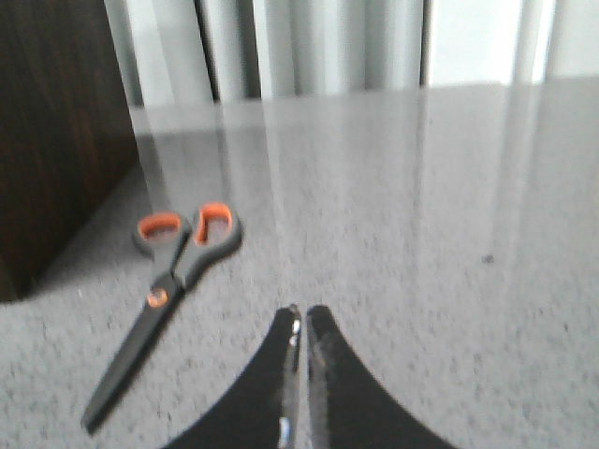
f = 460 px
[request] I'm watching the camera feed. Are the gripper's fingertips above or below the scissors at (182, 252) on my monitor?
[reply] below
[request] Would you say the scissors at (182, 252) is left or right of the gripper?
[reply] left
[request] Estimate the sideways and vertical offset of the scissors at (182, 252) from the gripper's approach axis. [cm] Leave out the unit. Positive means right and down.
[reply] [-8.0, 6.2]
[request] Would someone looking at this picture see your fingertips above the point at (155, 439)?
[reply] yes
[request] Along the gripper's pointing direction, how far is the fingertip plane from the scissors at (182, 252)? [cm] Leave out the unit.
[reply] 18.5
